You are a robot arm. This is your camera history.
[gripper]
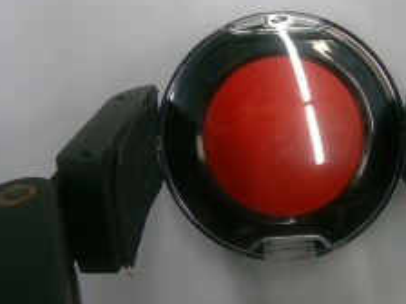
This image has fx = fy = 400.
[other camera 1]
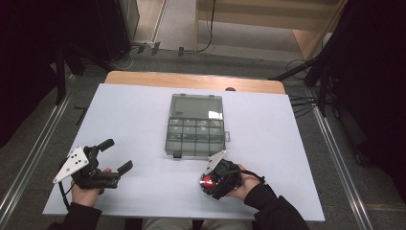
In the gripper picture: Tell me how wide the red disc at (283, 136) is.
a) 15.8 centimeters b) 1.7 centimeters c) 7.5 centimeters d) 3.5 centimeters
d
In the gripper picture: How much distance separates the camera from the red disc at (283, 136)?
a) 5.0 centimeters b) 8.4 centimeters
b
